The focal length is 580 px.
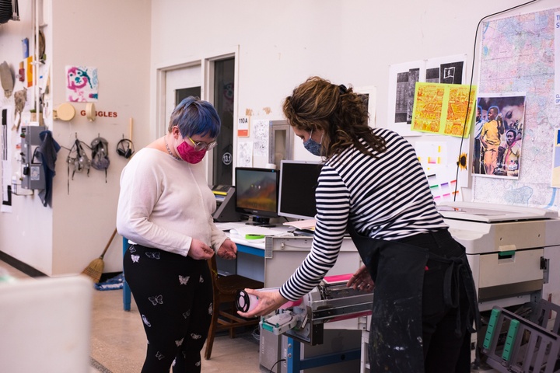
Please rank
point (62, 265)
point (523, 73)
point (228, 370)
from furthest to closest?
point (62, 265) → point (228, 370) → point (523, 73)

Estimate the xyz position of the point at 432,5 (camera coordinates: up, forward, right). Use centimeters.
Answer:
(96, 308, 81)

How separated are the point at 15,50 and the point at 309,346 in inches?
194

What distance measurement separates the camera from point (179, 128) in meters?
2.09

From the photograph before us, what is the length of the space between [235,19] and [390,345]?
3500 millimetres

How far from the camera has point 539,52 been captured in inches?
104

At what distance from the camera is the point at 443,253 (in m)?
1.55

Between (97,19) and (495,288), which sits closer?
(495,288)

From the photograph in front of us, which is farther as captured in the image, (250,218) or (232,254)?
(250,218)

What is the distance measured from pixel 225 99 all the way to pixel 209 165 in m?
0.58

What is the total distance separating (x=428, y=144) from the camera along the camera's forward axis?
3.11m

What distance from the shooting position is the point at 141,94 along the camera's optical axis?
5602 millimetres

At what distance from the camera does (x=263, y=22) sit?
4.26m

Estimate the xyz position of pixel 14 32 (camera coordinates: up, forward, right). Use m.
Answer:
(1.62, 6.08, -2.78)

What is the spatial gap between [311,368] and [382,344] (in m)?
1.35

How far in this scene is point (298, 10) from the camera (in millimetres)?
3955

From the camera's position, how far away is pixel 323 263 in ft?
5.41

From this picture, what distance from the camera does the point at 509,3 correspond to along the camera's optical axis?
2.75m

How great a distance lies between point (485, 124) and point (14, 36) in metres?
5.14

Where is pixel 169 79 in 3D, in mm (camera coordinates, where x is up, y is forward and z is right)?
(1023, 5555, -1060)

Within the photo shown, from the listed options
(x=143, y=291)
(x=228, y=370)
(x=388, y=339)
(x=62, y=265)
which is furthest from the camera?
(x=62, y=265)

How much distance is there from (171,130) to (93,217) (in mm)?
3573

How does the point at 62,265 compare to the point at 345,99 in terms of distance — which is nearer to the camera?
the point at 345,99
